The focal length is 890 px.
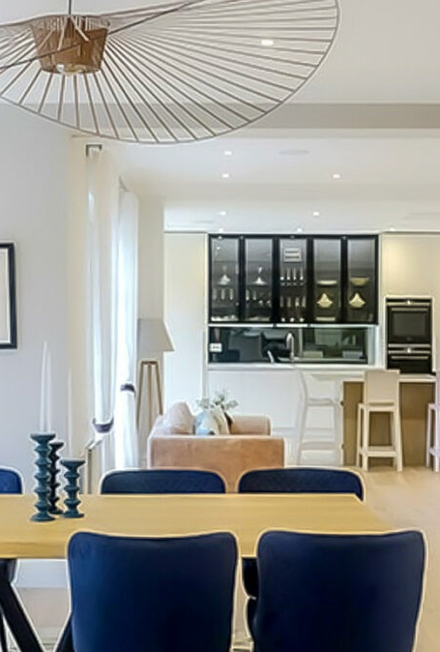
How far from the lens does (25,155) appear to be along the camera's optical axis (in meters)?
4.85

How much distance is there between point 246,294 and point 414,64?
7.65 m

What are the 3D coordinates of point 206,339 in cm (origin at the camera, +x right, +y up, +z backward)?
(-17, -17, -1130)

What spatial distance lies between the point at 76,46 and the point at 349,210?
23.0 feet

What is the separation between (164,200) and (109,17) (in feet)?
19.5

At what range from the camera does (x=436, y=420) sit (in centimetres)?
901

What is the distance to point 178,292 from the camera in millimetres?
11357

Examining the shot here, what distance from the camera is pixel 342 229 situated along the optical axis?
11326mm

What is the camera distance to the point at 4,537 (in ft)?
9.52

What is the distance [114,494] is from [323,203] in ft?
17.8

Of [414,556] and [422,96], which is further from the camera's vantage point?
[422,96]

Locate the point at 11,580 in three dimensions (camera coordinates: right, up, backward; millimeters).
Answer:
(-817, -998, -3486)

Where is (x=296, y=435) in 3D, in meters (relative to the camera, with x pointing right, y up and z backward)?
(0.85, -1.22, -9.83)

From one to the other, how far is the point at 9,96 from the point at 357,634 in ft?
11.2

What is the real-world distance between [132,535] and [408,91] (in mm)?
2818

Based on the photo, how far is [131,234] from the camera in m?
7.45

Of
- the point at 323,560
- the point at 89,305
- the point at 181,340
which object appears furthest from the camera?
the point at 181,340

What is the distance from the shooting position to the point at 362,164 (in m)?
6.75

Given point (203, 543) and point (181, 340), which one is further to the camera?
point (181, 340)

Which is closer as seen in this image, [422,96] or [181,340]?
[422,96]

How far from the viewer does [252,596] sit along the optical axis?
127 inches

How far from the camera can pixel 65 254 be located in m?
4.86

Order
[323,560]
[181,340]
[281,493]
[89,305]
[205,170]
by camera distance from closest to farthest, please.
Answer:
[323,560] → [281,493] → [89,305] → [205,170] → [181,340]
